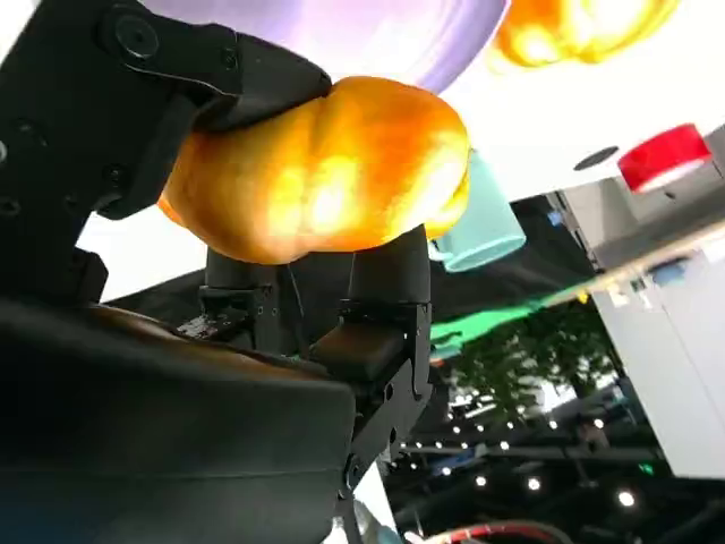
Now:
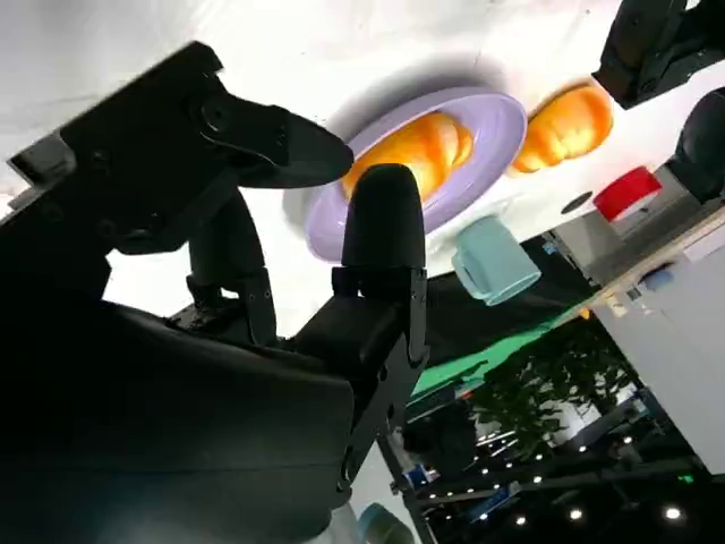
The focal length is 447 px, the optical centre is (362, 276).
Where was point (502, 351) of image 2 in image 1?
[483, 324]
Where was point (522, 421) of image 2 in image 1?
[499, 390]
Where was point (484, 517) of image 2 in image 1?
[447, 472]
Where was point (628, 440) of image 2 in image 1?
[599, 424]
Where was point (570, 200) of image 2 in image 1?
[588, 154]
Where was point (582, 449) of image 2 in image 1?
[553, 425]
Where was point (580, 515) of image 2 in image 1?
[538, 485]
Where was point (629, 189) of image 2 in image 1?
[668, 153]
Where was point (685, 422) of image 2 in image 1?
[661, 420]
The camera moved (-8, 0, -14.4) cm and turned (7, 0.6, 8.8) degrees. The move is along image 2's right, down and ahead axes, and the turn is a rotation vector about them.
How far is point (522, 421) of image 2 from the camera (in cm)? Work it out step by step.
Match in image 1: (499, 390)
Lens distortion: small
Corrected for the turn = (499, 390) rotated by (-7, -0.6, -8.8) degrees = (519, 426)
Disparity in y = 426 - 421 = 5 px, too small to triangulate
Depth ≈ 416.9 cm
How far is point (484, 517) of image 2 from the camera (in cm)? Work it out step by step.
Match in image 1: (447, 472)
Lens distortion: small
Corrected for the turn = (447, 472) rotated by (-7, -0.6, -8.8) degrees = (482, 524)
Disparity in y = 524 - 517 = 7 px, too small to triangulate
Depth ≈ 441.6 cm
